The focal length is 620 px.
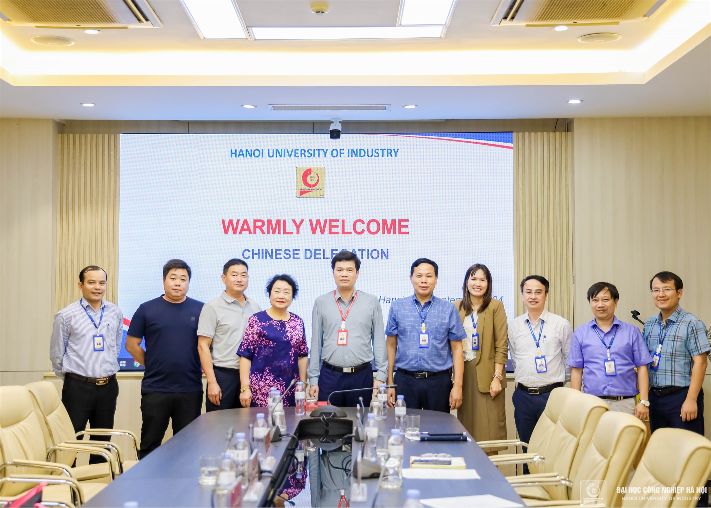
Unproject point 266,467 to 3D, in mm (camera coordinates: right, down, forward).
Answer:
(-398, 959, 2787)

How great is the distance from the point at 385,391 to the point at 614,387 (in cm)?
189

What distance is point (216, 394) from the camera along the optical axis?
485 cm

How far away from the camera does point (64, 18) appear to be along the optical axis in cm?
436

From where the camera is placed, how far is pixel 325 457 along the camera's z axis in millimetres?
3326

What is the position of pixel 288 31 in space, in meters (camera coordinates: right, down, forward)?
(-0.51, -1.71, 4.78)

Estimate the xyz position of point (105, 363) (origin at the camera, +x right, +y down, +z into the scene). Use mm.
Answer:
(-2015, 884, 4984)

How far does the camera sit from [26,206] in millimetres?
6203

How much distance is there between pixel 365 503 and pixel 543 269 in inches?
174

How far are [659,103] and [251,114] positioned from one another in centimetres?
383

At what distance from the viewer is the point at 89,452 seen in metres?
3.73

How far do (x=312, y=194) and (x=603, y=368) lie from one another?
10.5 ft

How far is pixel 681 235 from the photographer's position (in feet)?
19.9

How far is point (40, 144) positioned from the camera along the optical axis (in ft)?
20.5

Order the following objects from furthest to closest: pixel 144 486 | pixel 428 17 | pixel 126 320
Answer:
pixel 126 320 > pixel 428 17 > pixel 144 486

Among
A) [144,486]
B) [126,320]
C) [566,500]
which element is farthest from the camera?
[126,320]

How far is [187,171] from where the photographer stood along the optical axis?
6395mm

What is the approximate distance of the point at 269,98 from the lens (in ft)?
18.1

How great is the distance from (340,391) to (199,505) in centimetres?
173

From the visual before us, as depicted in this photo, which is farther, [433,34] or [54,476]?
[433,34]

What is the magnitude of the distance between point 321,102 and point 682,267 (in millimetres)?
3832

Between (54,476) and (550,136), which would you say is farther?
(550,136)

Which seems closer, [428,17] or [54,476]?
[54,476]
